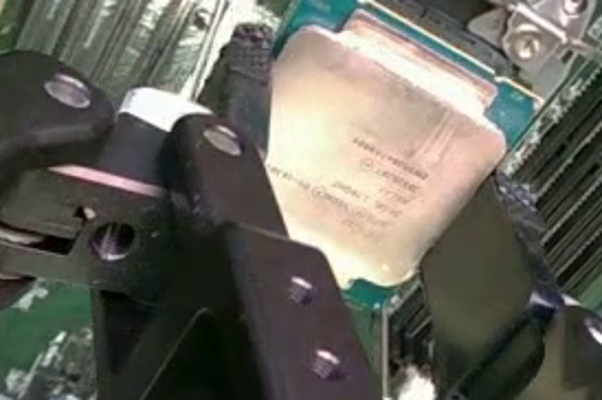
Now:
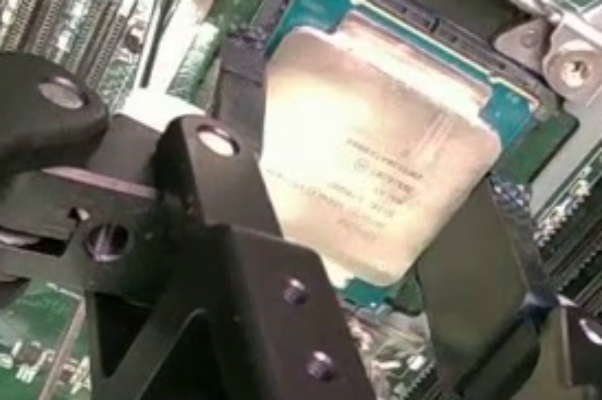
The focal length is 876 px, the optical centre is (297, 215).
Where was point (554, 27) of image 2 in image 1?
[511, 14]
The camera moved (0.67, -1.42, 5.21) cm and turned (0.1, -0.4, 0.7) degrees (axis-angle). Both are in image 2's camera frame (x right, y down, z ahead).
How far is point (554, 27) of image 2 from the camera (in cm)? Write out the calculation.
Same point in image 1: (511, 14)
Lens distortion: small
With the camera's turn undone = (511, 14) rotated by (-0.1, 0.4, -0.7) degrees = (515, 13)
Parallax in x = 515 − 554 = -39 px
Pixels from centre = 515 − 297 = 218 px
Depth = (focal length × move right − pixels from centre × move ahead) ÷ parallax = (876 × 0.67 − 218 × 5.21) ÷ (-39) = (586.92 − 1135.78) ÷ (-39) = -548.86 ÷ (-39) = 14.1 cm
